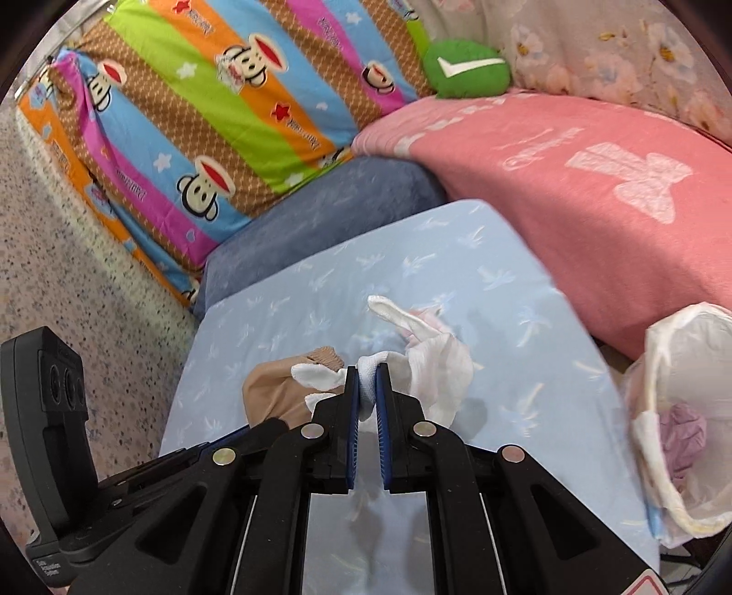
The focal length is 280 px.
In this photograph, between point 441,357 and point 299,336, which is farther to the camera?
point 299,336

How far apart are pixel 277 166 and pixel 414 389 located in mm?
946

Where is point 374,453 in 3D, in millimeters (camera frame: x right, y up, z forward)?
(6, -140, 249)

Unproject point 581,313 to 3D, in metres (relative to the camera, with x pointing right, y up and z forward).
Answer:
(0.370, -0.010, 0.391)

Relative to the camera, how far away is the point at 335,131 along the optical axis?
881mm

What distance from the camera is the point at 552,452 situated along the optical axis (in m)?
0.18

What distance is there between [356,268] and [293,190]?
2.167 ft

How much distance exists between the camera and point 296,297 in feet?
1.56

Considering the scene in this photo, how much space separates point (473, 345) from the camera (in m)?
0.28

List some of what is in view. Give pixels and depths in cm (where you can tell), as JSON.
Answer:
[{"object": "white sock", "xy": [435, 366], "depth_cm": 13.6}, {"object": "white bag", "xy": [676, 412]}]

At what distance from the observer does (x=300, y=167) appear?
904mm

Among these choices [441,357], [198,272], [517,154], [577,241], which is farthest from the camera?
[198,272]

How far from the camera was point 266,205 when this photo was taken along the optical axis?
921mm

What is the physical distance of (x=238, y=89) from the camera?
61.6 cm

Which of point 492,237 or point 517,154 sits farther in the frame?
point 517,154

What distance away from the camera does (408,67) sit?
821 mm

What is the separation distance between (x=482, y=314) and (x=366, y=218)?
0.47m

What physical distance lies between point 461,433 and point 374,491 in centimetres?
9.7
